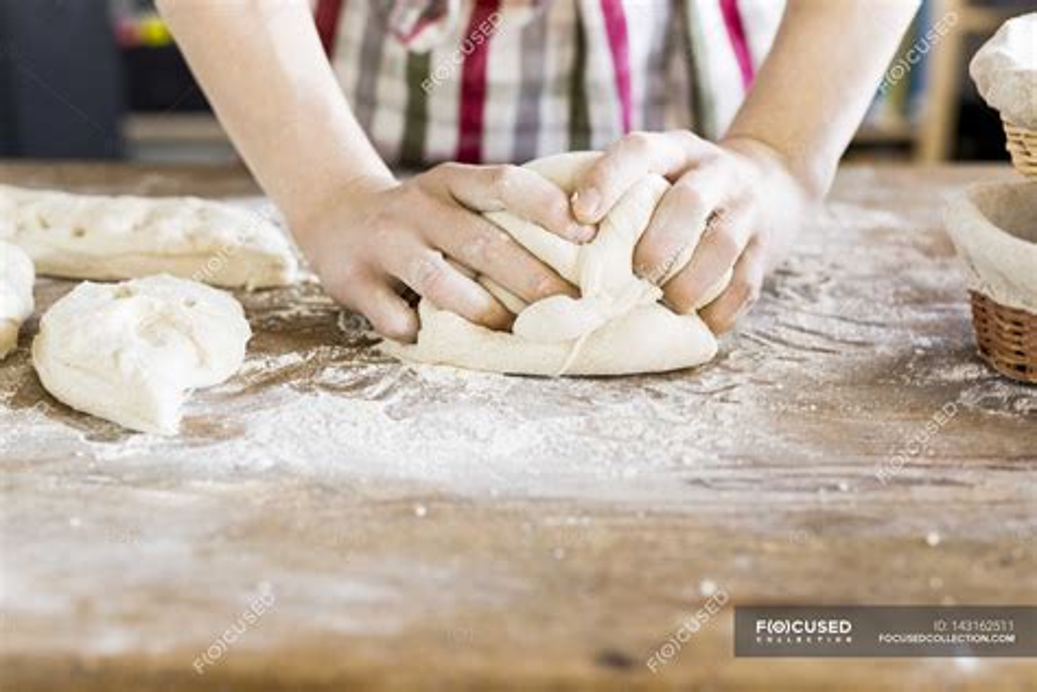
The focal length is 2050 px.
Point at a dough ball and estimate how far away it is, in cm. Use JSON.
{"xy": [138, 349], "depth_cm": 122.0}
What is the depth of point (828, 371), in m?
1.264
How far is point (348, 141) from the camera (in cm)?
133.3
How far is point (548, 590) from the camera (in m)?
1.015
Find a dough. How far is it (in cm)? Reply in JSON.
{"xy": [589, 318], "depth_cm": 123.8}
